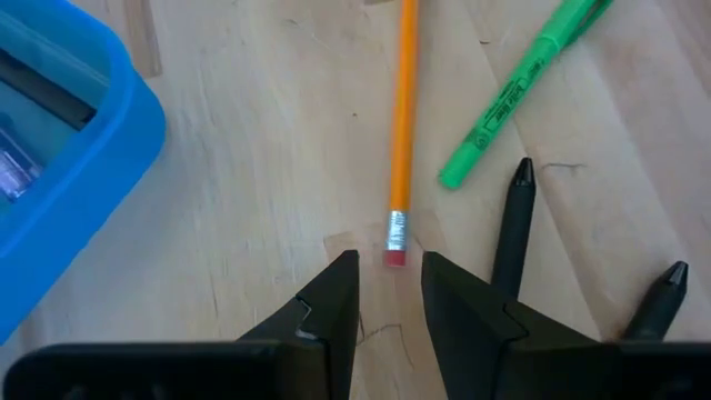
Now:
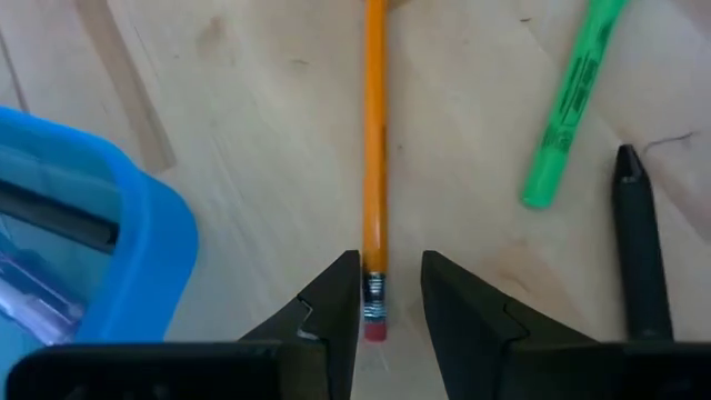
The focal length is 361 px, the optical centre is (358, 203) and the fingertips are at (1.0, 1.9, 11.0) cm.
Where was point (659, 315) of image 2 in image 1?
[511, 284]
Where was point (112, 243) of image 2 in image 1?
[85, 123]
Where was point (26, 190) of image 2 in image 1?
[13, 57]
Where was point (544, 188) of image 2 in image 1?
[457, 173]
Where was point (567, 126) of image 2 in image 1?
[487, 130]
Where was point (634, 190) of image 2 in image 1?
[523, 192]
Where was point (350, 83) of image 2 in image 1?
[328, 52]
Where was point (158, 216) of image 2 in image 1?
[134, 112]
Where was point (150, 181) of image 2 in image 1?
[138, 81]
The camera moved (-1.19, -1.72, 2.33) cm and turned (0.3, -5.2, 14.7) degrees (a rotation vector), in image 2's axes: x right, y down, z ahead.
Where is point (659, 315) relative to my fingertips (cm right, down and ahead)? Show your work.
In image 1: (511, 284)
Lens distortion: small
Without the rotation = (511, 284) rotated by (-0.3, 5.2, -14.7) degrees = (568, 242)
Shift in x = 568 - 659 = -91 px
Pixels from centre = 568 - 358 = 210 px
Depth = (focal length * move right - pixels from centre * move ahead) / shift = (361 * (-1.19) - 210 * 2.33) / (-91) = (-429.59 - 489.3) / (-91) = -918.89 / (-91) = 10.1 cm
Right of the camera = (x - centre x) * depth / focal length = (659 - 358) * 10.1 / 361 = 8.4 cm
Down from the camera = (y - centre y) * depth / focal length = (315 - 203) * 10.1 / 361 = 3.1 cm
Offset = (right, down, depth) - fingertips = (8.4, 3.1, 10.1) - (1.0, 1.9, 11.0) = (7.4, 1.2, -0.9) cm
Between the fingers? no
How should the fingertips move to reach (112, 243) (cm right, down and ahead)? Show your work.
In image 1: (85, 123)
Lens distortion: small
Without the rotation = (85, 123) rotated by (-0.3, 5.2, -14.7) degrees = (123, 193)
Shift in y = 193 - 243 = -50 px
Pixels from centre = 193 - 203 = -10 px
Depth = (focal length * move down - pixels from centre * move ahead) / shift = (361 * (-1.72) - (-10) * 2.33) / (-50) = (-620.92 - (-23.3)) / (-50) = -597.62 / (-50) = 12.0 cm
Right of the camera = (x - centre x) * depth / focal length = (112 - 358) * 12.0 / 361 = -8.2 cm
Down from the camera = (y - centre y) * depth / focal length = (243 - 203) * 12.0 / 361 = 1.3 cm
Offset = (right, down, depth) - fingertips = (-8.2, 1.3, 12.0) - (1.0, 1.9, 11.0) = (-9.2, -0.6, 1.0) cm
Between the fingers? no
